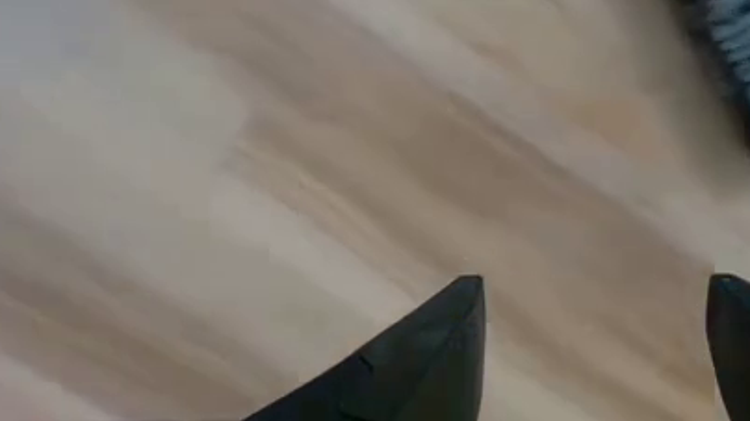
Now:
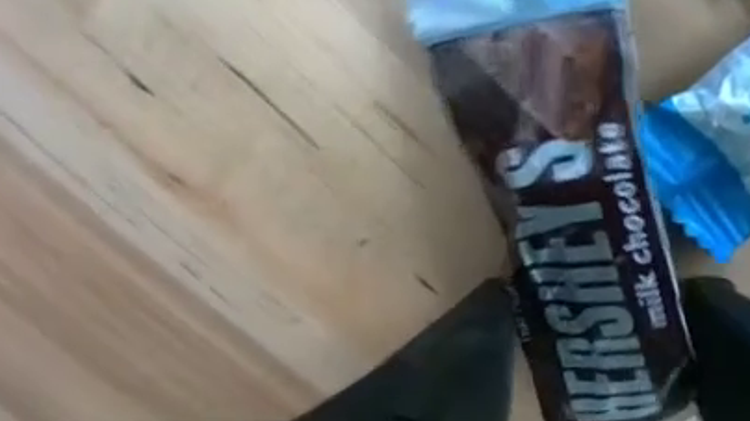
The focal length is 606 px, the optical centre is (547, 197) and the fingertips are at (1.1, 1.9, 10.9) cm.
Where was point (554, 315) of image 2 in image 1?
[740, 70]
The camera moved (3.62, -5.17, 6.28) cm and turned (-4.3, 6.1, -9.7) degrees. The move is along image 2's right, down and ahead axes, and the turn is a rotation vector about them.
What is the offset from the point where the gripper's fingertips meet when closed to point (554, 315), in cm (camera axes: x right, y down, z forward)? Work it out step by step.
Match in image 1: (740, 70)
Lens distortion: small
Corrected for the turn = (740, 70) rotated by (4.3, -6.1, 9.7) degrees = (696, 55)
Shift in y = 55 − 315 = -260 px
Pixels from centre = 55 − 197 = -142 px
Depth = (focal length × move down − pixels from centre × move ahead) / shift = (606 × (-5.17) − (-142) × 6.28) / (-260) = (-3133.02 − (-891.76)) / (-260) = -2241.26 / (-260) = 8.6 cm
Right of the camera = (x − centre x) × depth / focal length = (554 − 547) × 8.6 / 606 = 0.1 cm
Down from the camera = (y − centre y) × depth / focal length = (315 − 197) × 8.6 / 606 = 1.7 cm
Offset = (right, down, depth) − fingertips = (0.1, 1.7, 8.6) − (1.1, 1.9, 10.9) = (-1.0, -0.2, -2.3) cm
Is that point where the fingertips would close? yes
